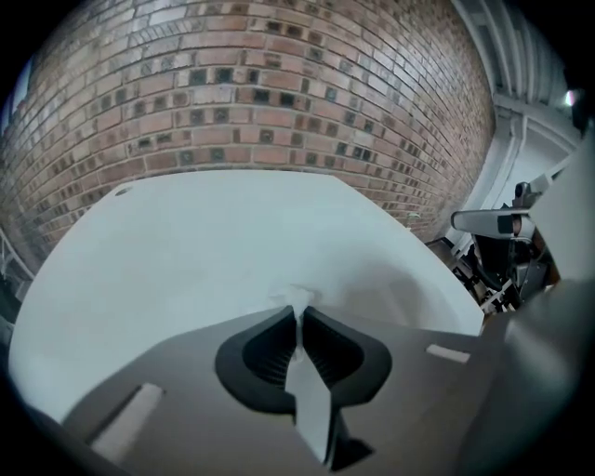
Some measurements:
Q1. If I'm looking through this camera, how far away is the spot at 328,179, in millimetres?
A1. around 457 millimetres

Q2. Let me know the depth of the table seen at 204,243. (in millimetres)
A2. around 155 millimetres

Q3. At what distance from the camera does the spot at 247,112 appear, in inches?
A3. around 12.4 inches

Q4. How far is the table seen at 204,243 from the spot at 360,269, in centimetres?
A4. around 19.4 centimetres

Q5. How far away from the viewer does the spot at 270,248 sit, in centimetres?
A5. around 16.7 centimetres

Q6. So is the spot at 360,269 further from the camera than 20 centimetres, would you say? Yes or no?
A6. no

